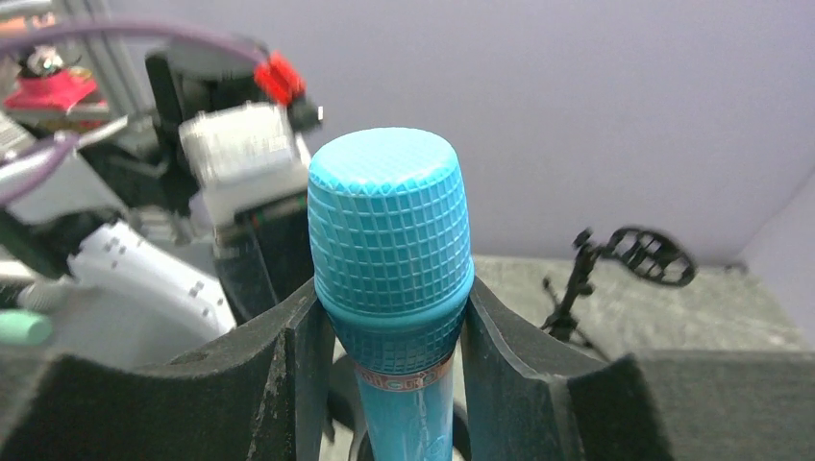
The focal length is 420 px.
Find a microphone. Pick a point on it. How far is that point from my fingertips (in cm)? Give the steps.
Where the fingertips would meet: pixel (398, 281), depth ≈ 14.9 cm
Microphone: pixel (388, 221), depth ≈ 9.0 cm
Forward = object depth - fingertip depth = 9.0 - 14.9 = -5.9 cm
Right of the fingertips ≈ 0.0 cm
Down from the fingertips ≈ -2.0 cm
Distance = √(forward² + right² + down²) = √((-5.9)² + 0.0² + (-2.0)²) = 6.2 cm
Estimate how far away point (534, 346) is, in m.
0.081
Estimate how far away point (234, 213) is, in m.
0.190
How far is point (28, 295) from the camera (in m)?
0.596
